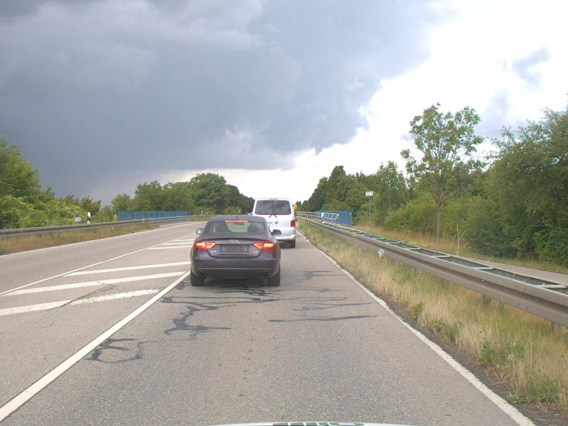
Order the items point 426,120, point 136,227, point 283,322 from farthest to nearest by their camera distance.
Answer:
point 136,227, point 426,120, point 283,322

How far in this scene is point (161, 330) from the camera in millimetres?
7314

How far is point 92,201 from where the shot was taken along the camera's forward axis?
42.4m

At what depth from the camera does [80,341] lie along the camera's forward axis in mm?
6704

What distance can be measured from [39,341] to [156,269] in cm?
833

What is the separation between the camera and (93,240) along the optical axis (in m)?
28.6

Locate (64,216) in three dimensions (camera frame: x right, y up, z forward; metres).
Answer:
(-12.98, -0.18, 33.94)

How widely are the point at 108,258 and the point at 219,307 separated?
10123 mm

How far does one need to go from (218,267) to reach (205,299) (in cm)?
84

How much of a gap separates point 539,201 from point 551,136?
2.52 meters

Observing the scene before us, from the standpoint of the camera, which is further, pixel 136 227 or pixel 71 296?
pixel 136 227

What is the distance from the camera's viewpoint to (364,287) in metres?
11.5

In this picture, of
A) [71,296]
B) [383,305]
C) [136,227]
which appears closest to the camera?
[383,305]

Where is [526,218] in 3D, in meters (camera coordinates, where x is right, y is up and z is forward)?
(8.02, -0.17, 18.88)

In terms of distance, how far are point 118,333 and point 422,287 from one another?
5049 millimetres

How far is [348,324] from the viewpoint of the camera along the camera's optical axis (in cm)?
779

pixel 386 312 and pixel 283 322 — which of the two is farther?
pixel 386 312

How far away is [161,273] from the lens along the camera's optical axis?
1379 cm

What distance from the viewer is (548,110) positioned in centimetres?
1667

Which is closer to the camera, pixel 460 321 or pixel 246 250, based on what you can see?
pixel 460 321

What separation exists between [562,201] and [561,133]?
2.46 metres

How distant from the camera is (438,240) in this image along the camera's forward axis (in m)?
26.1

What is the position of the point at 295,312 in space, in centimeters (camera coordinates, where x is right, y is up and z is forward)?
(17, -144, 874)
